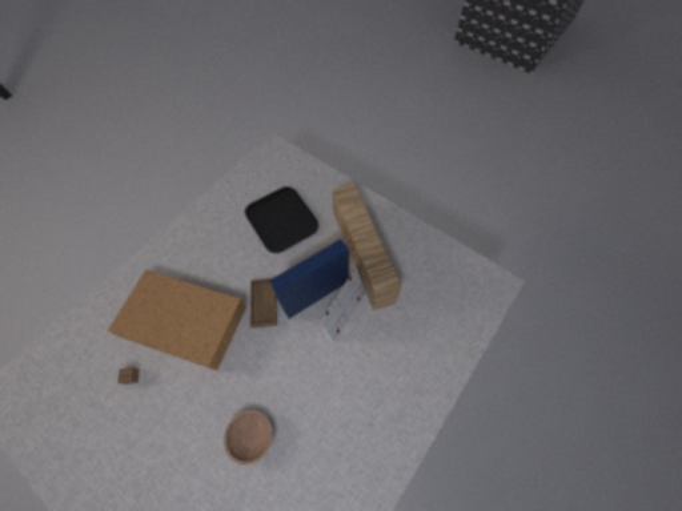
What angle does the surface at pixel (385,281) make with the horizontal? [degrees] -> 0
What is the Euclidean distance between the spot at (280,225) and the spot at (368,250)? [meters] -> 0.236
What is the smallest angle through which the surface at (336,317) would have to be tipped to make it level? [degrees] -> 75
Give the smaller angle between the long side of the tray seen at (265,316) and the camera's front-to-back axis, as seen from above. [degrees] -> 5
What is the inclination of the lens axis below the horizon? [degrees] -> 63
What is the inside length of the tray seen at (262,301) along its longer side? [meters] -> 0.092
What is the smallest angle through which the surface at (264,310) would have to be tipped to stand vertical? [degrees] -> 90
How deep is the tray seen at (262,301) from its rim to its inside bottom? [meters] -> 0.012
